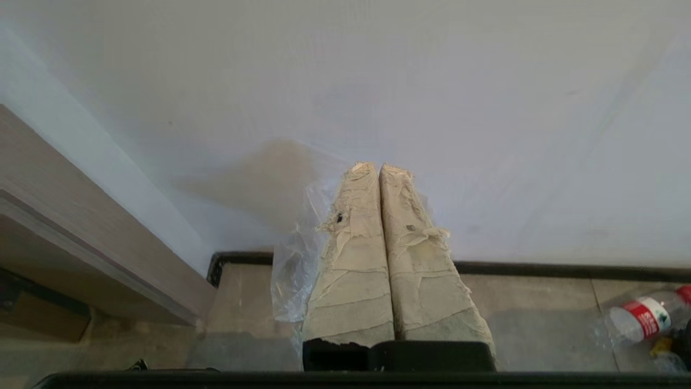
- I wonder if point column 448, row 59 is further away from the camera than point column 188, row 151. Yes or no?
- No.
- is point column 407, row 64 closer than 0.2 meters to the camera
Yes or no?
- No.
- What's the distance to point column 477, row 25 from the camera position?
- Approximately 0.334 meters.
